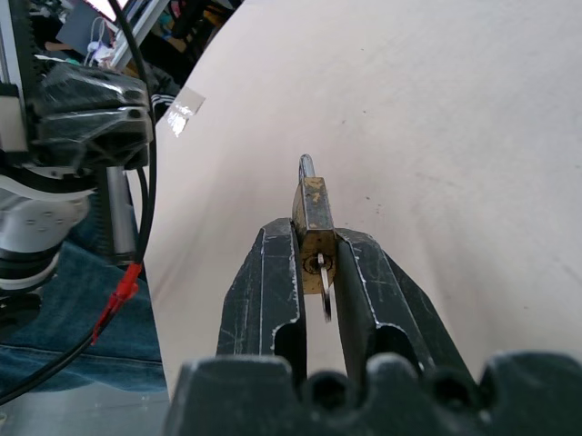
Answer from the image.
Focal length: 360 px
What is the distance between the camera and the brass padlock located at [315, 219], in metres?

0.091

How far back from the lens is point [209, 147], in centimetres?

37.5

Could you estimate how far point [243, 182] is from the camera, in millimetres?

290

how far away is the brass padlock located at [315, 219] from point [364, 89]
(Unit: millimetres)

175

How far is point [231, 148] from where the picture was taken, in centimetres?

33.5

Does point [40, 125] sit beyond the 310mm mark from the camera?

No.

